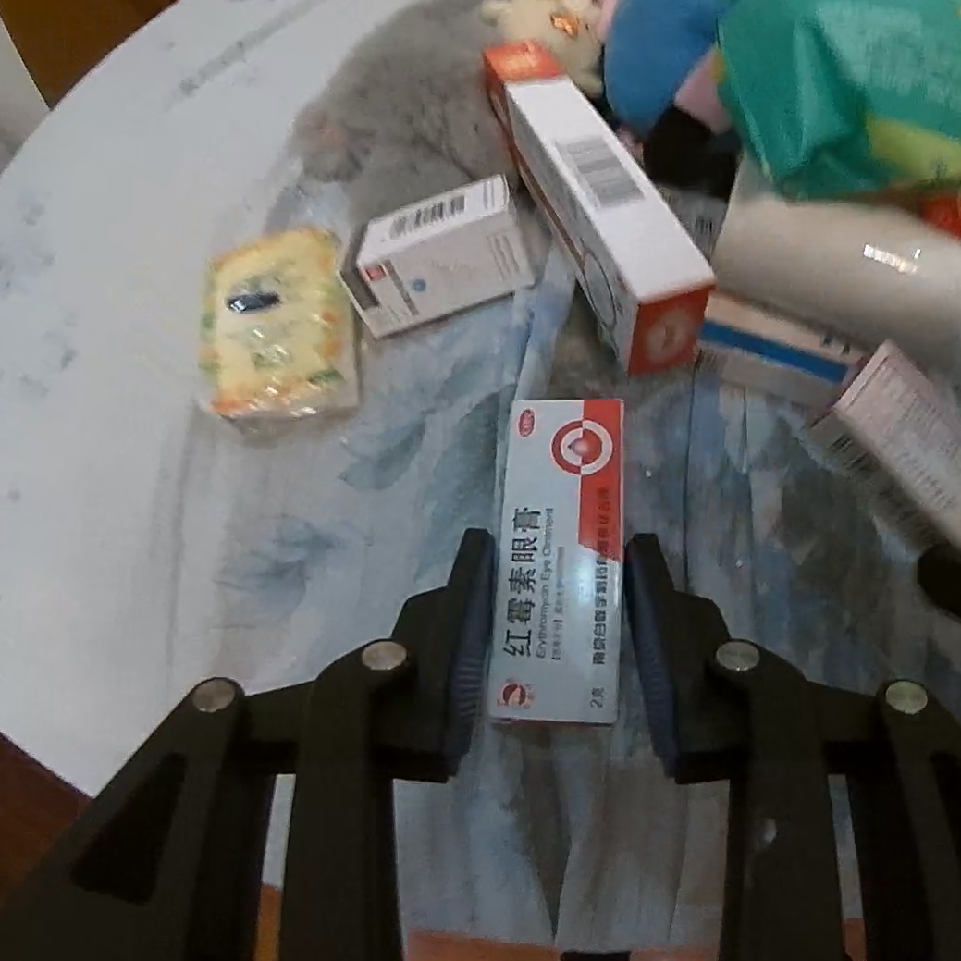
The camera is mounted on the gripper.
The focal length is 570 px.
The maximum extent of the small white box is roughly 6 centimetres.
Measured point to point, the yellow tissue pack at (279, 325) and the pale floral cloth at (94, 426) are 11 centimetres apart.
